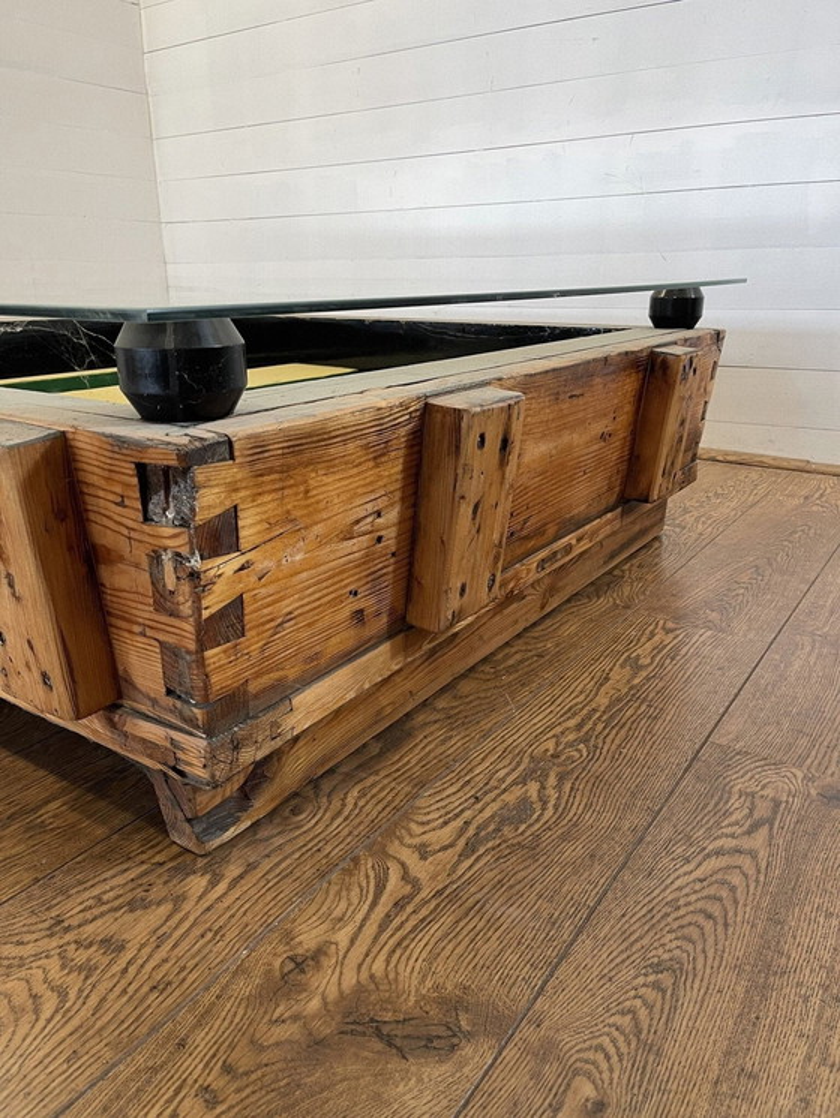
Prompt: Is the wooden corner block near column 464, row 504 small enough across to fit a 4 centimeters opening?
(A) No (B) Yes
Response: A

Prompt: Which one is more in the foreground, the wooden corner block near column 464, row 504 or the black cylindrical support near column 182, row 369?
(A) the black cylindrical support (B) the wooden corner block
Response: A

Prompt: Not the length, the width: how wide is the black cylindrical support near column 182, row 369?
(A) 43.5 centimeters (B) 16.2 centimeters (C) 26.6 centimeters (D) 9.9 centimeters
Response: D

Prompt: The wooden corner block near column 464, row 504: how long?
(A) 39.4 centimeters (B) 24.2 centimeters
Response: B

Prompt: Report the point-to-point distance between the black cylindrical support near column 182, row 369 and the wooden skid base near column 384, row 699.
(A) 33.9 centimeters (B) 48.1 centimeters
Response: B

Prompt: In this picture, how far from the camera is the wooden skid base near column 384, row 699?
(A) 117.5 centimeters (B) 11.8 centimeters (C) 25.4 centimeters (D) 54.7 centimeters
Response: A

